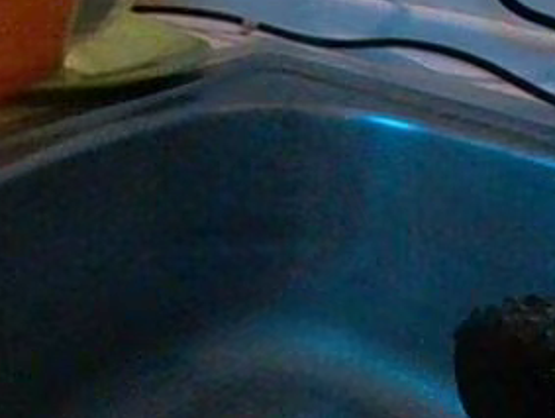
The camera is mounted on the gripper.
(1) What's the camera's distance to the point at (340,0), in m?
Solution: 0.562 m, roughly.
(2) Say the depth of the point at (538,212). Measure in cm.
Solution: 43.9 cm from the camera.
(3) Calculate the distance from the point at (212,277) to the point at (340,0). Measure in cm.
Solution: Best guess: 22.2 cm.
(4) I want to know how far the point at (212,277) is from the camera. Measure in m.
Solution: Estimated at 0.465 m.
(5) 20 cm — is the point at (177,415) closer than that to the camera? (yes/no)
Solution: no
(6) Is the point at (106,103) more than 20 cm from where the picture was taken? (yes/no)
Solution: yes
